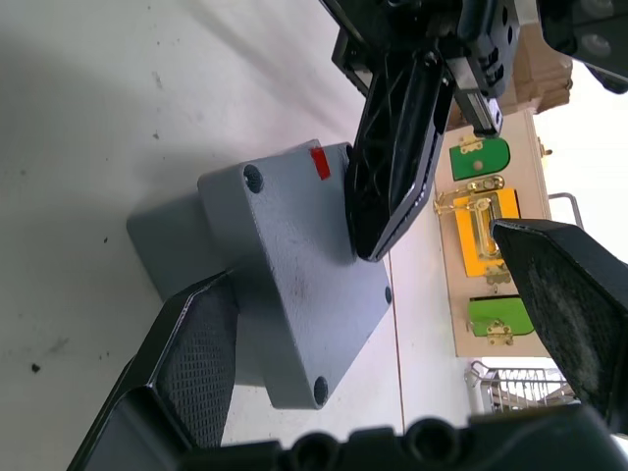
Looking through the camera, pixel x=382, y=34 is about 0.129 meters away.
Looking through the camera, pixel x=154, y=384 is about 0.061 meters away.
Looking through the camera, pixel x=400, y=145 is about 0.118 meters away.
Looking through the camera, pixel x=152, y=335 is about 0.070 meters away.
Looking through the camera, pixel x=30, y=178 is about 0.090 meters away.
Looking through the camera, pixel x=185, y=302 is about 0.076 meters away.
